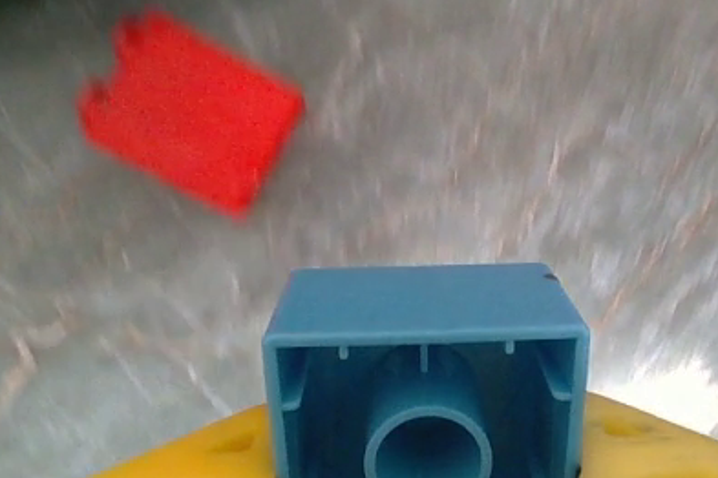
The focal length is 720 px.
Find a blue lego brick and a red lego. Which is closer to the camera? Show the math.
Blue lego brick: at (426, 385), depth ~ 7.1 cm
Red lego: at (187, 112), depth ~ 15.7 cm
Comparison: 7.1 < 15.7
Answer: blue lego brick
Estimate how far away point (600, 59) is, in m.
0.188
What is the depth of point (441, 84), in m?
0.181
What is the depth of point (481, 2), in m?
0.183
